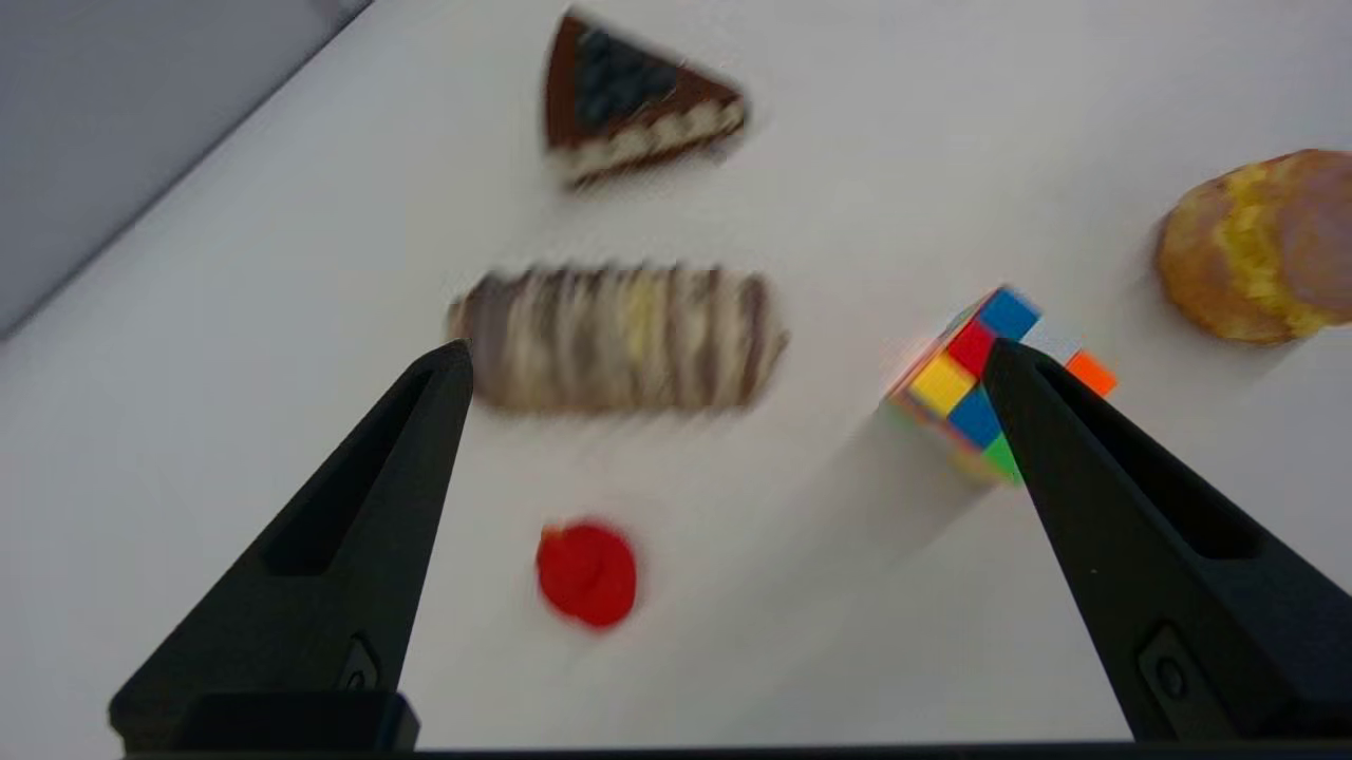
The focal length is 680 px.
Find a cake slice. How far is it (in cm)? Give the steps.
Position in the image: (636, 109)
Edges: (608, 174), (660, 55)
Apparent size = √((660 - 608)² + (174 - 55)²) = 130 px
Physical size ≈ 5.9 cm
Distance from the camera = focal length · physical size / apparent size = 680 · 5.9 / 130 = 30.9 cm
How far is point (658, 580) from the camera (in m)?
0.32
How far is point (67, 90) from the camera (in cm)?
30.6
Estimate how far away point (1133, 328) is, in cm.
30.3
